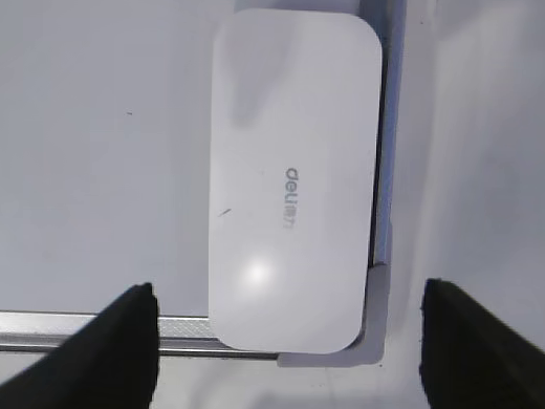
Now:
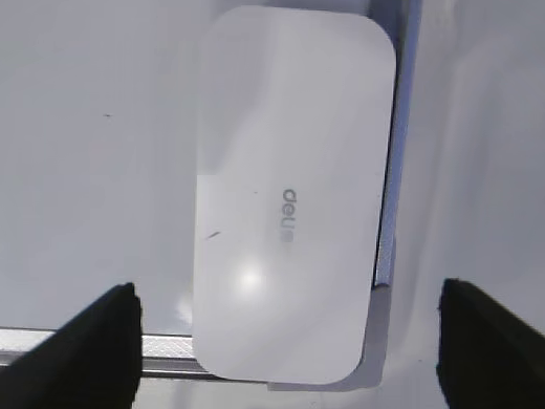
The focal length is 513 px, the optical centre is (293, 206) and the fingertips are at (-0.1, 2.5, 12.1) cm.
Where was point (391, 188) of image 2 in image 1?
[384, 167]
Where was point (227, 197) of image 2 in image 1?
[237, 178]
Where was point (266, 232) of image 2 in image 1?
[272, 209]
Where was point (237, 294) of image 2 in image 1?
[246, 271]
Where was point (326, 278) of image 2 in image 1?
[326, 250]
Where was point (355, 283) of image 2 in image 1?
[353, 254]
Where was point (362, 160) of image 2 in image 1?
[355, 140]
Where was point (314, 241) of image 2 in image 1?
[315, 216]
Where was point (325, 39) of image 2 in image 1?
[320, 34]
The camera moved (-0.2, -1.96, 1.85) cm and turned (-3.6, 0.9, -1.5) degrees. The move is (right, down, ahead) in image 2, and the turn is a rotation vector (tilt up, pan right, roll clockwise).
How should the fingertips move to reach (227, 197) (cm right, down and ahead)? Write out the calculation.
In image 1: (237, 178)
Lens distortion: small
Corrected for the turn = (237, 178) rotated by (3.6, -0.9, 1.5) degrees = (230, 144)
Parallax in y = 144 - 197 = -53 px
Pixels from centre = 144 - 206 = -62 px
Depth = (focal length · move down - pixels from centre · move ahead) / parallax = (513 · (-1.96) - (-62) · 1.85) / (-53) = (-1005.48 - (-114.7)) / (-53) = -890.78 / (-53) = 16.8 cm
Right of the camera = (x - centre x) · depth / focal length = (227 - 293) · 16.8 / 513 = -2.2 cm
Down from the camera = (y - centre y) · depth / focal length = (197 - 206) · 16.8 / 513 = -0.3 cm
From the fingertips = (right, down, depth) - fingertips = (-2.2, -0.3, 16.8) - (-0.1, 2.5, 12.1) = (-2.1, -2.8, 4.7) cm
Between the fingers? no
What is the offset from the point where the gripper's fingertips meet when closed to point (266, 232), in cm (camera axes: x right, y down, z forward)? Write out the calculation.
In image 1: (272, 209)
Lens distortion: small
Corrected for the turn = (272, 209) rotated by (3.6, -0.9, 1.5) degrees = (264, 176)
Parallax in y = 176 - 232 = -56 px
Pixels from centre = 176 - 206 = -30 px
Depth = (focal length · move down - pixels from centre · move ahead) / parallax = (513 · (-1.96) - (-30) · 1.85) / (-56) = (-1005.48 - (-55.5)) / (-56) = -949.98 / (-56) = 17.0 cm
Right of the camera = (x - centre x) · depth / focal length = (266 - 293) · 17.0 / 513 = -0.9 cm
Down from the camera = (y - centre y) · depth / focal length = (232 - 206) · 17.0 / 513 = 0.9 cm
From the fingertips = (right, down, depth) - fingertips = (-0.9, 0.9, 17.0) - (-0.1, 2.5, 12.1) = (-0.8, -1.6, 4.9) cm
Between the fingers? no
